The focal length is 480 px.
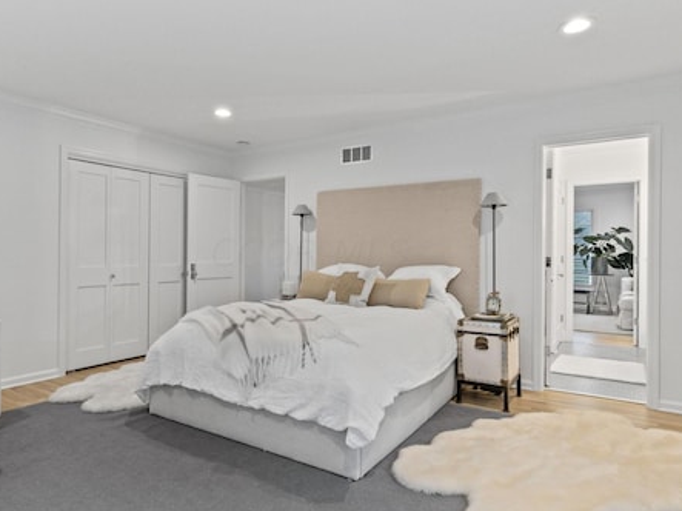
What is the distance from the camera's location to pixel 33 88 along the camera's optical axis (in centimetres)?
372

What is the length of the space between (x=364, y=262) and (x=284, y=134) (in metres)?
1.66

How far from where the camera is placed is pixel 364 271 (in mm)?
4392

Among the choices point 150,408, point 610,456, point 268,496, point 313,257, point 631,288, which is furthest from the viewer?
point 631,288

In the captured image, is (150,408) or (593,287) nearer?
(150,408)

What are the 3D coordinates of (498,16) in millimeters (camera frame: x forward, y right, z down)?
(2733, 864, -1328)

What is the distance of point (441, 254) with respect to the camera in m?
4.63

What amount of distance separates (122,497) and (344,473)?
42.3 inches

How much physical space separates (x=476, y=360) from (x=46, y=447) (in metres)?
2.98

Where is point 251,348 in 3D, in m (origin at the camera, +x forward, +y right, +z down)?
(2.80, -0.53, 0.55)

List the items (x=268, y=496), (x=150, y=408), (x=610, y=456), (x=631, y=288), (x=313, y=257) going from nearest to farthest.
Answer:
1. (x=268, y=496)
2. (x=610, y=456)
3. (x=150, y=408)
4. (x=313, y=257)
5. (x=631, y=288)

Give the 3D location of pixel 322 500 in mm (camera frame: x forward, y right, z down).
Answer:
(2260, -91, 1144)

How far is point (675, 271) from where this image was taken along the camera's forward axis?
12.3 ft

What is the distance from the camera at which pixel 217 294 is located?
5906 millimetres

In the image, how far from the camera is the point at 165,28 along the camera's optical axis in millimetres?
2764

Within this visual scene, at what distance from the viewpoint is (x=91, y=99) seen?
400 cm

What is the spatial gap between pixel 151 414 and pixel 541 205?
348 centimetres

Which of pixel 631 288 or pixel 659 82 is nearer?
pixel 659 82

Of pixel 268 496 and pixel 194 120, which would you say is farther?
pixel 194 120

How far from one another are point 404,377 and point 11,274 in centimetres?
338

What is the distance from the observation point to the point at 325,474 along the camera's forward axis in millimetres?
2519

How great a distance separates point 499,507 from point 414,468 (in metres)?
0.48

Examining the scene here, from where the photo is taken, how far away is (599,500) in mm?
2276
